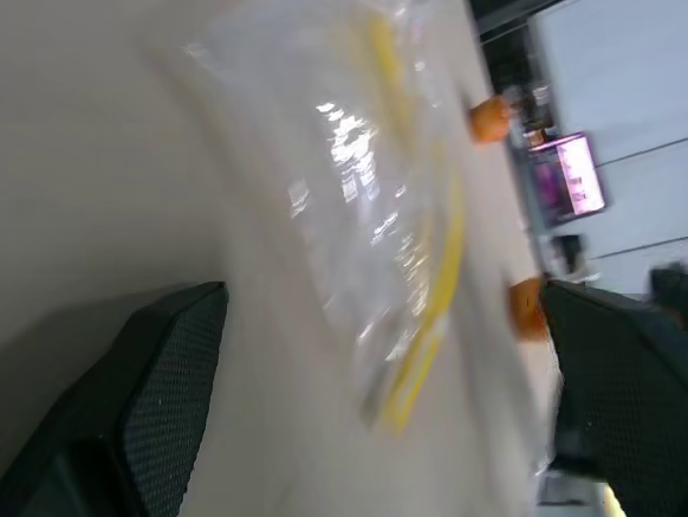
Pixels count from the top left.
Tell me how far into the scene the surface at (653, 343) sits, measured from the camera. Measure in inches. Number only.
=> 2.6
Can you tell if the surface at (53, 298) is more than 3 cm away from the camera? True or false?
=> true
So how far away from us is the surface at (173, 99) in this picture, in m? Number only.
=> 0.103
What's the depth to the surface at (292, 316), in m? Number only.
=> 0.123
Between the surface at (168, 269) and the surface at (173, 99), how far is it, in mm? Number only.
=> 39
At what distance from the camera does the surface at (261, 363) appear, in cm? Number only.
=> 10.7
